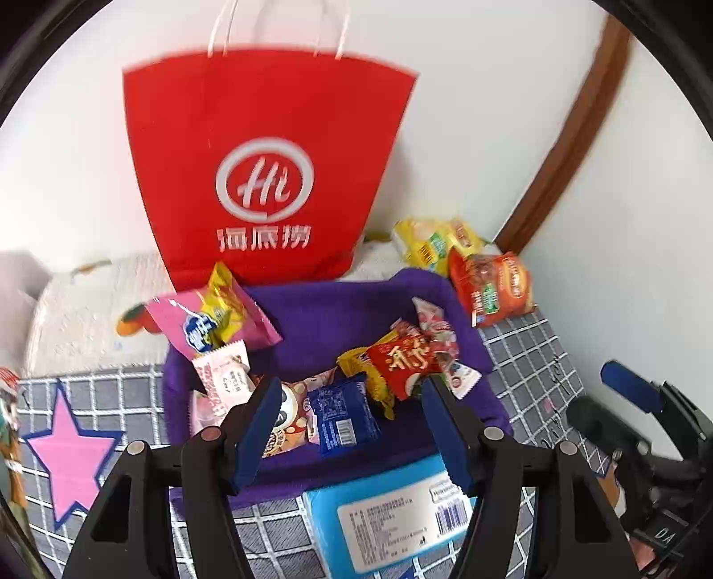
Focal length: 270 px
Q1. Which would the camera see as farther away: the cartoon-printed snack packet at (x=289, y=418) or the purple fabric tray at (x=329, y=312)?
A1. The purple fabric tray is the farther one.

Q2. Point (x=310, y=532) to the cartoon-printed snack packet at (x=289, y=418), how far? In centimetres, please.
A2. I'd say 11.9 cm.

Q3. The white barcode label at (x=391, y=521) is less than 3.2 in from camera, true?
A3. no

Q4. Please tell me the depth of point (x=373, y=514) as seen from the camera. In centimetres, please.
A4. The camera is 16.6 cm from point (x=373, y=514).

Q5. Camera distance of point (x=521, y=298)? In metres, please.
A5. Roughly 0.389 m from the viewpoint.

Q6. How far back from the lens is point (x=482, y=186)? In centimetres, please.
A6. Point (x=482, y=186) sits about 45.9 cm away.

